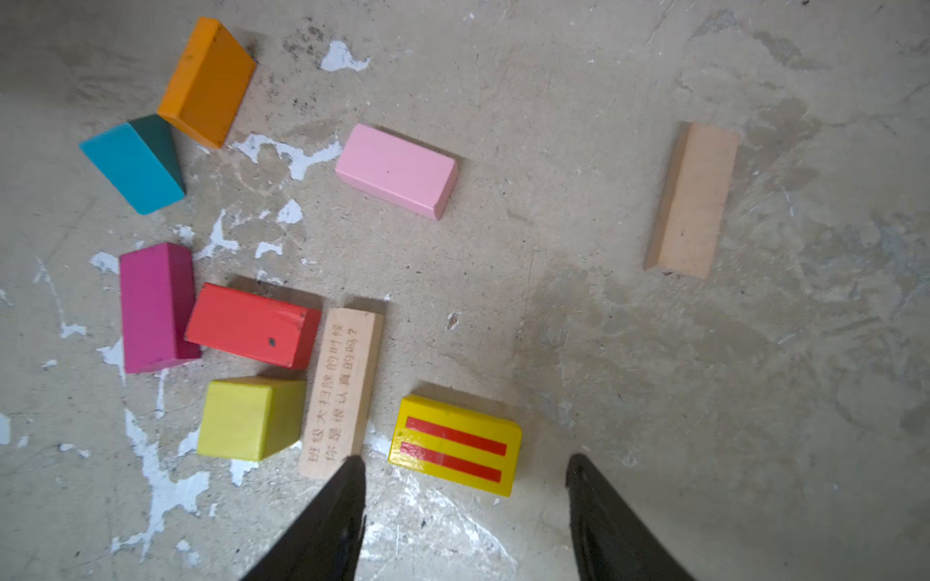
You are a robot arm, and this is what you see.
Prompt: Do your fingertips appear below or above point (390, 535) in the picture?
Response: The fingertips appear above point (390, 535) in the picture.

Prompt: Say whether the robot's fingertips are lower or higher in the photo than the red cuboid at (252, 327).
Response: The robot's fingertips are lower in the photo.

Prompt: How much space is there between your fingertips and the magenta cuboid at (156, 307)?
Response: Straight-line range from the fingertips to the magenta cuboid at (156, 307): 18.0cm.

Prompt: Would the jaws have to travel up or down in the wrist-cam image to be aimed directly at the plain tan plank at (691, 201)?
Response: In the camera picture, the vertical way to aim at the plain tan plank at (691, 201) is up.

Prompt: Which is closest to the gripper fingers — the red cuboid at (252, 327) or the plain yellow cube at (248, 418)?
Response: Out of the red cuboid at (252, 327) and the plain yellow cube at (248, 418), the TCP is closer to the plain yellow cube.

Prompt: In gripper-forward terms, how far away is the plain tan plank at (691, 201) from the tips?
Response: Moving straight along its axis, the tool tip reaches the level of the plain tan plank at (691, 201) after 9.9cm.

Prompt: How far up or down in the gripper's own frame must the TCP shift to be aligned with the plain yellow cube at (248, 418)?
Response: The gripper's vertical error to the plain yellow cube at (248, 418), expressed in its own frame, is 2.5cm down.

